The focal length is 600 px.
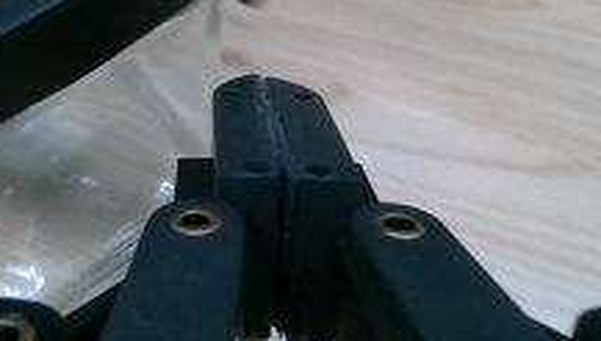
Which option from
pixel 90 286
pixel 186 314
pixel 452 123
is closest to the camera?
pixel 186 314

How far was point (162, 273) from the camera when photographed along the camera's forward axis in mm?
64

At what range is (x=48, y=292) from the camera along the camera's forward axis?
5.06 inches

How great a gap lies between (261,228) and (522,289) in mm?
90

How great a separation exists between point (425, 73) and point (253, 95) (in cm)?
9.4

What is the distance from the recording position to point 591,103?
0.183 metres

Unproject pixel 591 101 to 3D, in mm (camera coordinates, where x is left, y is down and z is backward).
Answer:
(-82, -20, -183)

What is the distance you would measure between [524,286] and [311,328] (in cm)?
8.4

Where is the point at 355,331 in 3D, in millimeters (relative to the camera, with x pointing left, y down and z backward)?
(-6, 19, -77)

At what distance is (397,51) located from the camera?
0.189 metres

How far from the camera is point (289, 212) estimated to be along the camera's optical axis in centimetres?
8.0

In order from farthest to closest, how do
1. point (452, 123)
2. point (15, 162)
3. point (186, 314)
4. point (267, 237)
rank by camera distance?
point (452, 123) → point (15, 162) → point (267, 237) → point (186, 314)

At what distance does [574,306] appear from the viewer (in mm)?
149

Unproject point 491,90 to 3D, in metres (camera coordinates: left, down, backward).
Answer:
(-0.055, -0.024, -0.183)

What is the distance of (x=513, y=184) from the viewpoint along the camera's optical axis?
0.543 ft

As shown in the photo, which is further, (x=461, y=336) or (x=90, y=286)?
(x=90, y=286)

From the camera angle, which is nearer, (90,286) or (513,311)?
(513,311)

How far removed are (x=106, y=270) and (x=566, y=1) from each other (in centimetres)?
16.9

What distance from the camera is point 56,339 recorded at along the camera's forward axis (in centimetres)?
5.7

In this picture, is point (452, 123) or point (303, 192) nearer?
point (303, 192)

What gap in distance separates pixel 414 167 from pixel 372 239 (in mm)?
96

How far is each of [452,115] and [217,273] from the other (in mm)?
126

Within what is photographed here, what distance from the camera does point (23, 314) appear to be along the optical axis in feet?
0.196
